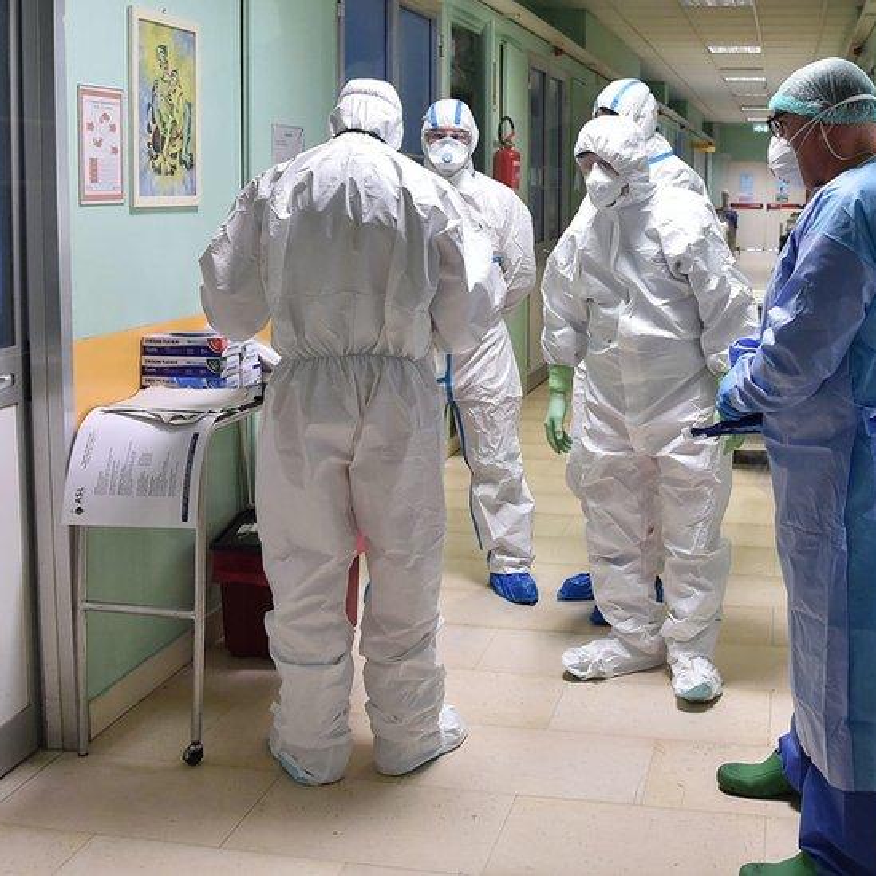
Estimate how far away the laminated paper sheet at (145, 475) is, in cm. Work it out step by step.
Endpoints: (68, 468), (198, 468)
Real size ≈ 29.7 cm
Size in the image = 198 - 68 = 130 px
Focal length ≈ 1360 px
Depth = focal length * real size / size in the image = 1360 * 29.7 / 130 = 310.7 cm
